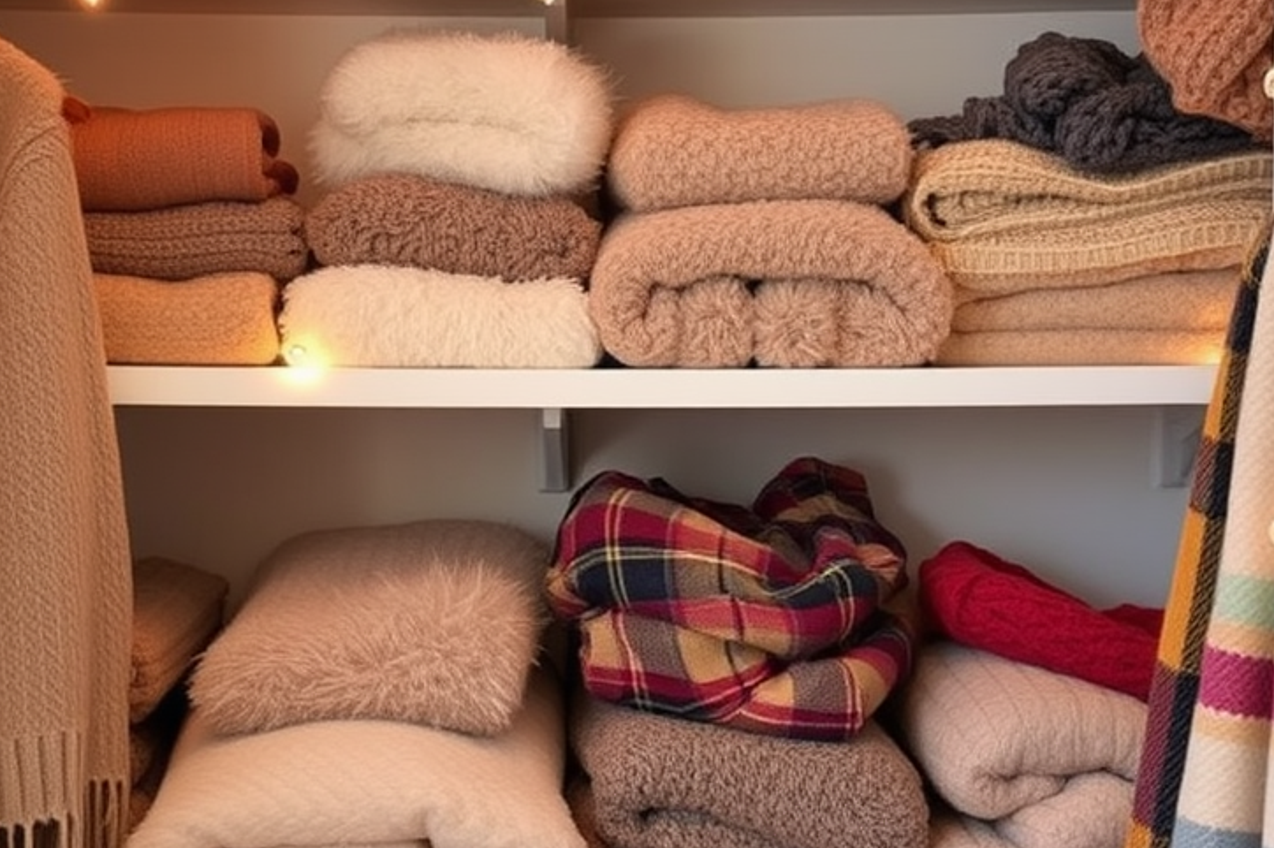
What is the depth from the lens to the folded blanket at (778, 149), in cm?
149.4
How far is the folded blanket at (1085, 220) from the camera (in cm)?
150.0
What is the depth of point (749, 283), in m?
1.470
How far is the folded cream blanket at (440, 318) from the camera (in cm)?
149.2
